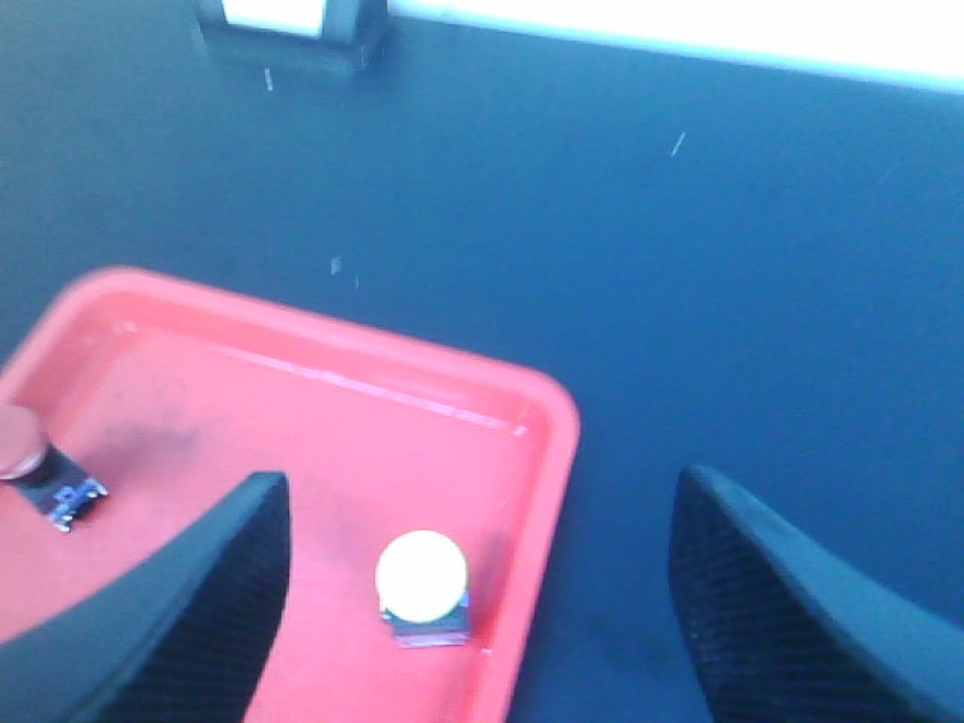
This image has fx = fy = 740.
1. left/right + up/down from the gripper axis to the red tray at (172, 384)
The gripper should go 19.1 cm left and 12.8 cm down.
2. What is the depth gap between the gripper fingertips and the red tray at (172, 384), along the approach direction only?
33.3 cm.
